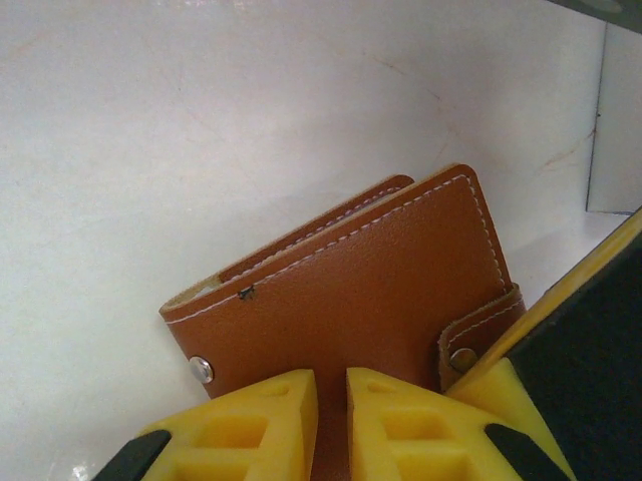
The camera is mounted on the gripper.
The card holder @ (371, 291) — depth?
(a) 144 mm
(b) 92 mm
b
Figure out whether the spot at (580, 125) or the spot at (261, 54) is nearer the camera.
(a) the spot at (580, 125)
(b) the spot at (261, 54)
b
Quick one: depth of the spot at (68, 334)?
(a) 86 mm
(b) 162 mm
a
How far is the card holder @ (371, 291) from the spot at (261, 54)?
(a) 419 mm
(b) 119 mm
(c) 224 mm
(d) 64 mm
d
Check whether the distance from the camera to the spot at (19, 256) exceeds 200 mm.
(a) Yes
(b) No
b
i need the depth for the spot at (315, 273)
(a) 88 mm
(b) 48 mm
a
Along the viewing direction, how far away is the spot at (420, 344)?
(a) 52 mm
(b) 97 mm
b
How far does the camera sit from the spot at (244, 115)?
(a) 20 mm
(b) 96 mm
(c) 208 mm
(d) 44 mm
b
